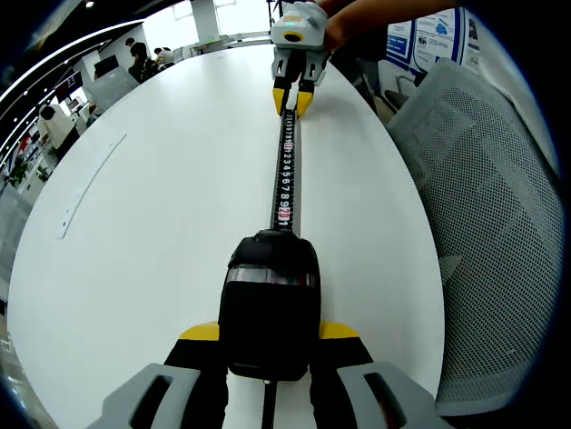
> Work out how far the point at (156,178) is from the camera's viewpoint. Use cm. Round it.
23 cm
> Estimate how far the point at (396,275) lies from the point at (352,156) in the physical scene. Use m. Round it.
0.16 m
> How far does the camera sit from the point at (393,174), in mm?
217 mm
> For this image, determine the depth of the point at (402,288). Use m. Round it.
0.14 m
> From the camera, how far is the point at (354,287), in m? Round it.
0.15 m
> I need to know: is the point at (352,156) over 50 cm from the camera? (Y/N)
N
